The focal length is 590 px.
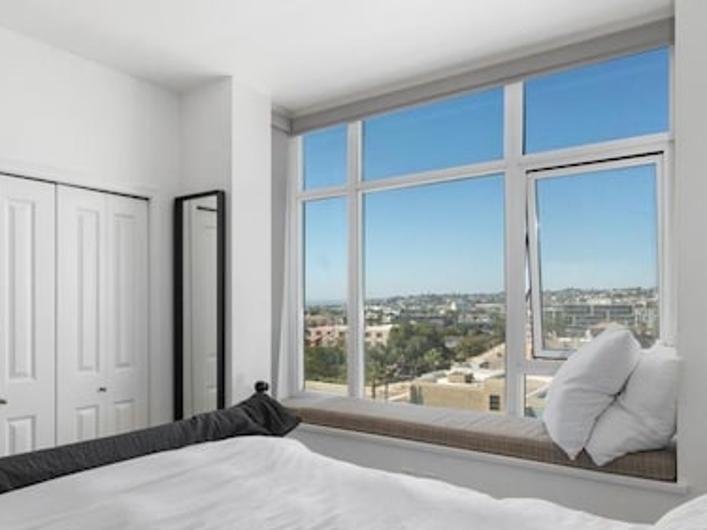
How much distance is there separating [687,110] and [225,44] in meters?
2.05

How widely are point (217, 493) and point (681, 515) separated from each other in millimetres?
1104

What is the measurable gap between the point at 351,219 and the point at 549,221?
121cm

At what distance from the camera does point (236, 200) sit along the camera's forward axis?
3.37 metres

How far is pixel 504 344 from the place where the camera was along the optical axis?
10.9ft

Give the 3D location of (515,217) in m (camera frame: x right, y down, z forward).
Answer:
(0.87, -0.24, 3.33)

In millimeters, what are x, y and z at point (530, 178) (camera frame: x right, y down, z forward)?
(939, -455, 3330)

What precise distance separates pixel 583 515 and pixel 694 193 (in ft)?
4.52

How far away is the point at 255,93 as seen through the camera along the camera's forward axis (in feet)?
11.7

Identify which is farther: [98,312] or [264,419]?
[98,312]

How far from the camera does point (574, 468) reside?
8.30 feet

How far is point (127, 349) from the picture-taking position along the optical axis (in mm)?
3188

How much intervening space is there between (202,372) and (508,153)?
2.13 meters

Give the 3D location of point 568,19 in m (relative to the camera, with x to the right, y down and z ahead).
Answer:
(0.96, -1.10, 2.88)

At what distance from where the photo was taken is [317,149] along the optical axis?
4076 mm

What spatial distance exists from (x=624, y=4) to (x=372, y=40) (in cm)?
110

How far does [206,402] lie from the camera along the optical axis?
333 cm

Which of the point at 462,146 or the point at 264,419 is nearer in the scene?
the point at 264,419

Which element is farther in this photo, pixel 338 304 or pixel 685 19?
pixel 338 304

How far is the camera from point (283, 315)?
3.89 metres

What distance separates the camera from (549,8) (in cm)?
278

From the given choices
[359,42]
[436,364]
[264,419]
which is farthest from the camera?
[436,364]

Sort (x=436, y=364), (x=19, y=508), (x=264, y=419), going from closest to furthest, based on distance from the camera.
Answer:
(x=19, y=508) < (x=264, y=419) < (x=436, y=364)
